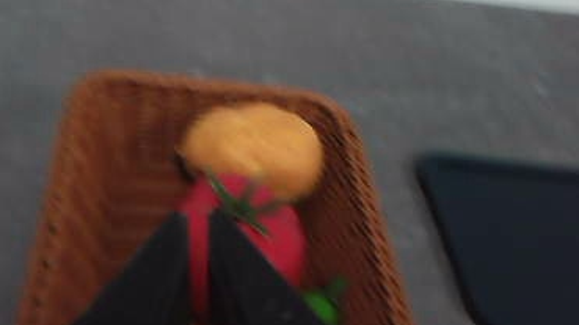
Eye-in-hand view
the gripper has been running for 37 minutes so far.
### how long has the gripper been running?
it's been running for 37 minutes.

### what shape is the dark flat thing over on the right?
rectangular with rounded corners

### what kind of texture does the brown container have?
woven, like wicker

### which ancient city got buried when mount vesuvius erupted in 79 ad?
pompeii

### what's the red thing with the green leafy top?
a tomato

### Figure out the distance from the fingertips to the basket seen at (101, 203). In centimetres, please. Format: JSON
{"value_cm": 33.4}

